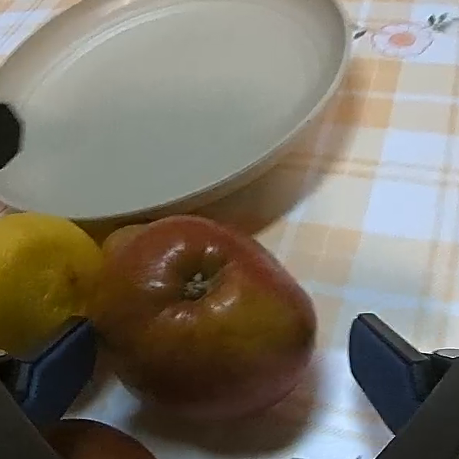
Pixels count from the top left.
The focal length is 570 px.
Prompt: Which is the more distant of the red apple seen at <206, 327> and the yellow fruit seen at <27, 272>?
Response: the yellow fruit

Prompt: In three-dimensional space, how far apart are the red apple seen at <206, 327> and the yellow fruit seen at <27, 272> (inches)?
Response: 3.1 in

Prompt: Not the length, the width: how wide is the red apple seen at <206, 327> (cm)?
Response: 5.4 cm

